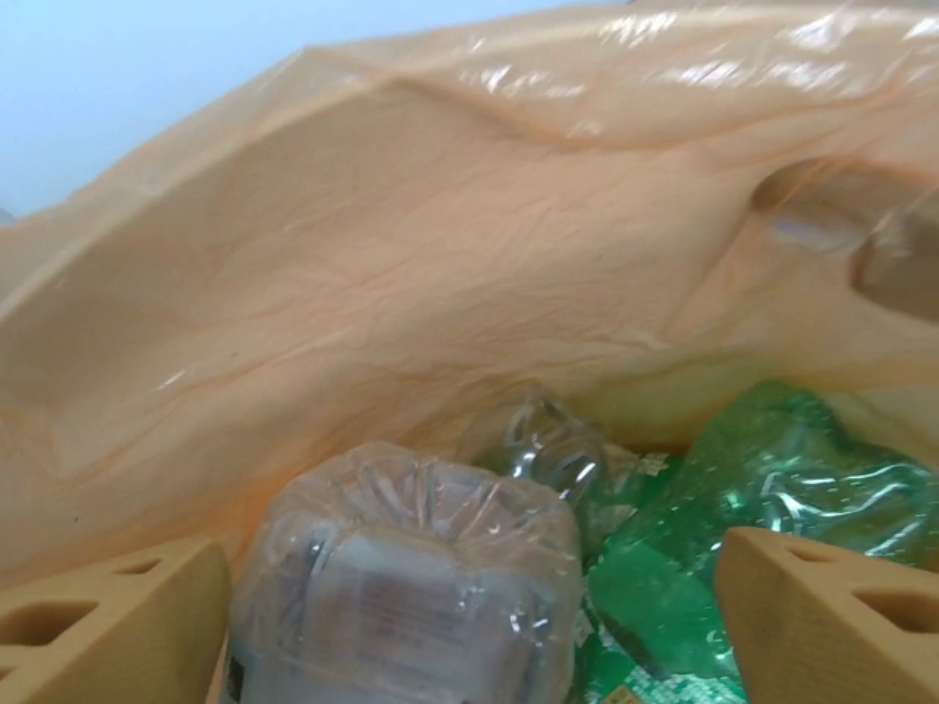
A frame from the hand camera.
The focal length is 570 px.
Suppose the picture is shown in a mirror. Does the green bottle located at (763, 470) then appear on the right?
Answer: No.
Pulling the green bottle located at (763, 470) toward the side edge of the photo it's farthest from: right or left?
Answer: Left.
